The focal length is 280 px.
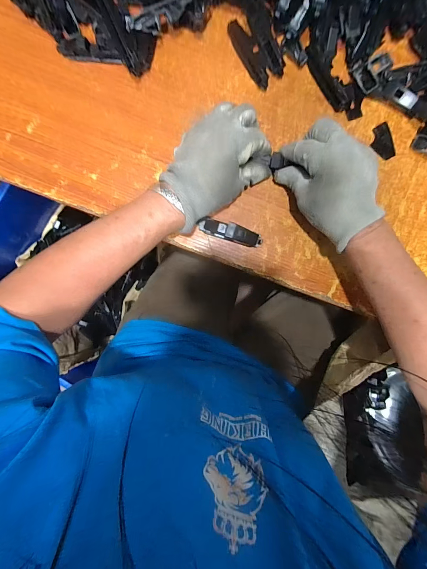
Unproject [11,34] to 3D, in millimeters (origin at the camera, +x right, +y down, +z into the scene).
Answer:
(-236, -292, 328)

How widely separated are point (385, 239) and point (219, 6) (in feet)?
1.11

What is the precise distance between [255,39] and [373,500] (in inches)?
28.76

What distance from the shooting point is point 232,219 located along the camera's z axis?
0.35 metres

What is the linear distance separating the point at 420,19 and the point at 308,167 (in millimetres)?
219

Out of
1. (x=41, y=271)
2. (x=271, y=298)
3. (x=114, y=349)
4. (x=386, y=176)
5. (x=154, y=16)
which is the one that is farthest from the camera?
(x=271, y=298)

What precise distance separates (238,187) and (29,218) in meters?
0.69

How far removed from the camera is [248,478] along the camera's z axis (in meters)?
0.25

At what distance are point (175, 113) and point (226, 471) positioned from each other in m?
0.39

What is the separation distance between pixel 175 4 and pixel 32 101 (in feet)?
0.64

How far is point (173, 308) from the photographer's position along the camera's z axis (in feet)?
1.50

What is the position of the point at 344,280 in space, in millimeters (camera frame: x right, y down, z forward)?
(168, -5, 361)

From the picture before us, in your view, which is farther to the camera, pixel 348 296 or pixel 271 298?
pixel 271 298

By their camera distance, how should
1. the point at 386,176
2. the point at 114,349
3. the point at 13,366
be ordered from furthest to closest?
the point at 114,349 > the point at 386,176 > the point at 13,366

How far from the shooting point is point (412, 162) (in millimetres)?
354

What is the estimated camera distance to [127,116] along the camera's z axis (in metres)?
0.34

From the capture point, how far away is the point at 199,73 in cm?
33.9

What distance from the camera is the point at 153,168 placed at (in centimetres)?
34.2

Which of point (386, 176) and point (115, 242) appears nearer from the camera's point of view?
point (115, 242)

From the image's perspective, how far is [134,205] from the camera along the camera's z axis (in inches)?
11.51

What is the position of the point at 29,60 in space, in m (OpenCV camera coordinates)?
(-0.217, -0.263, 0.330)

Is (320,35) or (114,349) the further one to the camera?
(114,349)

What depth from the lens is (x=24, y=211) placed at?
72.4 centimetres
